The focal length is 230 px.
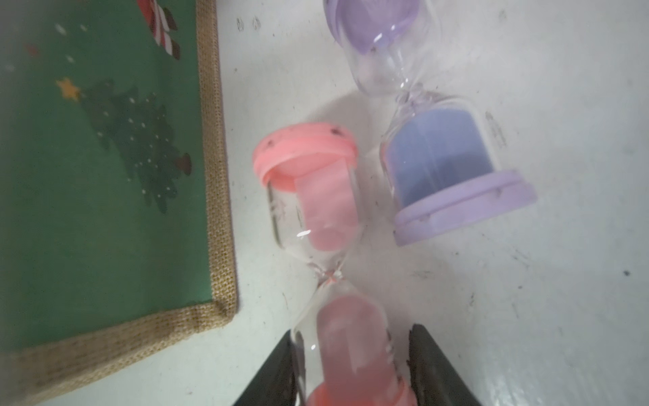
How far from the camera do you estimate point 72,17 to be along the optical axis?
0.294 ft

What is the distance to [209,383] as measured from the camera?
119 mm

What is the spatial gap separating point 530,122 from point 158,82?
7.10 inches

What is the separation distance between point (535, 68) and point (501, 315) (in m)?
0.097

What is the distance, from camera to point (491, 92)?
3.94 inches

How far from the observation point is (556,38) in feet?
0.314

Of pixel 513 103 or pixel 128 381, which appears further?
pixel 128 381

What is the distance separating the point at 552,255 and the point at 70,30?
20.2 centimetres

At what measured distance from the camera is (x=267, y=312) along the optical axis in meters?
0.115

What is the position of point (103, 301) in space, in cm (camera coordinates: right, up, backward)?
(-8.2, -3.2, -8.2)

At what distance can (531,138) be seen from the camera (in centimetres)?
9.3

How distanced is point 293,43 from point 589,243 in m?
0.166

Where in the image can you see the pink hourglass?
(316,211)

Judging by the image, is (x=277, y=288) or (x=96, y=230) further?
(x=277, y=288)

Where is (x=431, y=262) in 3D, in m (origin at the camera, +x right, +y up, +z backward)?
(0.043, -0.022, -0.097)

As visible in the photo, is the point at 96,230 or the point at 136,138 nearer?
the point at 96,230

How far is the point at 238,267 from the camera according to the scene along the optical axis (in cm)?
12.5

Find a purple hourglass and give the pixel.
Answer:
(439, 158)

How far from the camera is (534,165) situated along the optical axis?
0.091m
